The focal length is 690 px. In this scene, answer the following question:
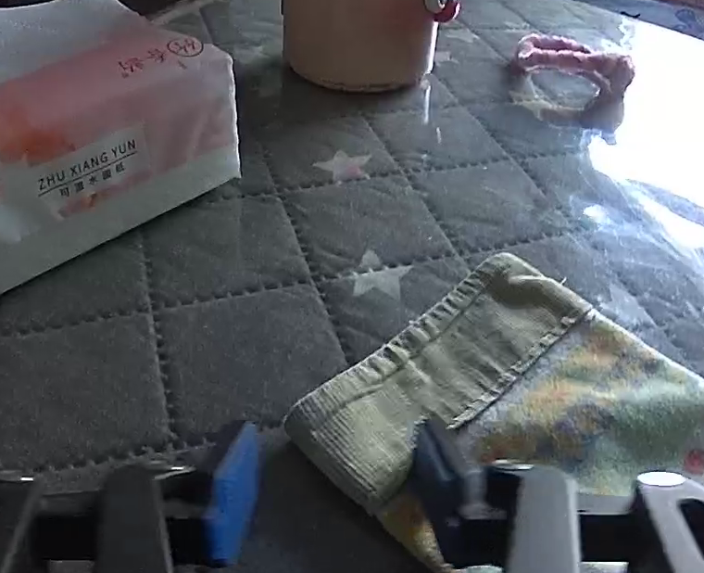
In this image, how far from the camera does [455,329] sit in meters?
0.205

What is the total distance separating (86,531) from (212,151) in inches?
7.05

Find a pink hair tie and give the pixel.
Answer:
[574,65]

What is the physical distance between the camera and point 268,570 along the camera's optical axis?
151 millimetres

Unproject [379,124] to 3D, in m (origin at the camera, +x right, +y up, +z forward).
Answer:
(0.013, 0.075, 0.314)

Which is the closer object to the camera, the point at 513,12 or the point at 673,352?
the point at 673,352

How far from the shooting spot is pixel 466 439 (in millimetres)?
177

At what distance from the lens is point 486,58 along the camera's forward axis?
388 millimetres

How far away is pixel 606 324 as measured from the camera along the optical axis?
8.12 inches

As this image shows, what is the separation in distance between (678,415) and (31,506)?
168 mm

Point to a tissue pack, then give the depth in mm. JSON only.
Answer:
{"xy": [56, 167], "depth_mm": 201}

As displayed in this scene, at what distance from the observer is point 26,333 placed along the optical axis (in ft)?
0.662

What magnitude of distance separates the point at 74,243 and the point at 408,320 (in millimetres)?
115

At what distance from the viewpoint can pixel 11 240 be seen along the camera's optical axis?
0.201 meters

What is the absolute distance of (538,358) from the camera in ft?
0.646

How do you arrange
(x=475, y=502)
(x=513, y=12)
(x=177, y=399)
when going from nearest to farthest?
(x=475, y=502), (x=177, y=399), (x=513, y=12)

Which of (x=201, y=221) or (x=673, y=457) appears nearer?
(x=673, y=457)

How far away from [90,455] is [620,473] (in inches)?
5.53

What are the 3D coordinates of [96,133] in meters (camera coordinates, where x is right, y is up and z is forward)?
(-0.082, 0.049, 0.207)
